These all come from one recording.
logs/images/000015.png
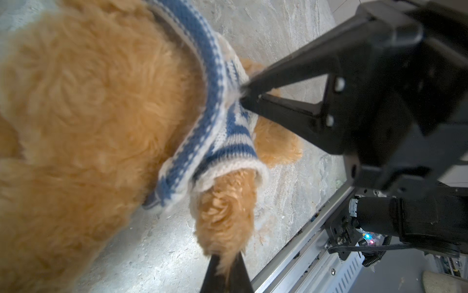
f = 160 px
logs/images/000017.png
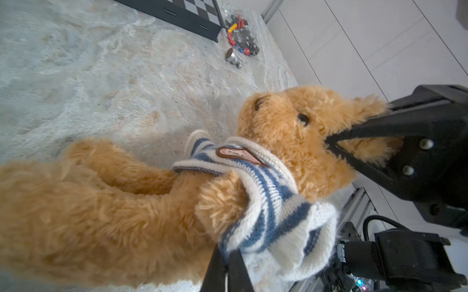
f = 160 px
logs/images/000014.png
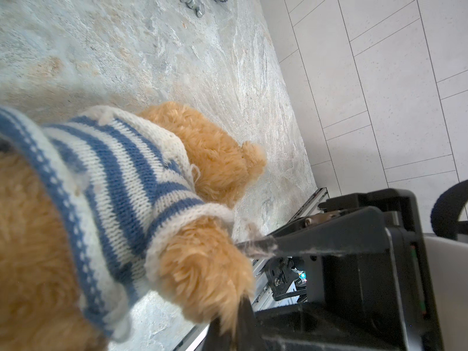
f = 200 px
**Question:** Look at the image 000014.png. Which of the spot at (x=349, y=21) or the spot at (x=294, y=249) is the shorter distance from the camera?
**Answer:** spot at (x=294, y=249)

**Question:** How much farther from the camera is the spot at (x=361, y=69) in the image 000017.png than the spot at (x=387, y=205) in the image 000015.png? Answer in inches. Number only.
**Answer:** 9.1

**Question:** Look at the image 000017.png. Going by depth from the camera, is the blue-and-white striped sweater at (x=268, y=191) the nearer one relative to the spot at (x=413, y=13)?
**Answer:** Yes

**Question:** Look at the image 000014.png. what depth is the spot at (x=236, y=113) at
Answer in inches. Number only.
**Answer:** 16.0

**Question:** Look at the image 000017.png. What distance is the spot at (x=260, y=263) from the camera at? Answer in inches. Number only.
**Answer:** 10.0

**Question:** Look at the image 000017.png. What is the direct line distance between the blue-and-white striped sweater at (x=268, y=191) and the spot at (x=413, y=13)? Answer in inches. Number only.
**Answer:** 26.6

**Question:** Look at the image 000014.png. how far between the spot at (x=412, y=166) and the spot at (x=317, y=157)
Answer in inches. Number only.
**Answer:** 9.5

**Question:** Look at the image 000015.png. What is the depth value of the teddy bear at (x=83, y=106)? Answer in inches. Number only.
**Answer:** 2.6

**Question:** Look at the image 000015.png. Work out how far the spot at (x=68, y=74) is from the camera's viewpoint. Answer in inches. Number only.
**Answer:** 2.5

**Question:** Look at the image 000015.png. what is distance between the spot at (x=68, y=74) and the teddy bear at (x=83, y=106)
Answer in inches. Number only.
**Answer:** 0.5

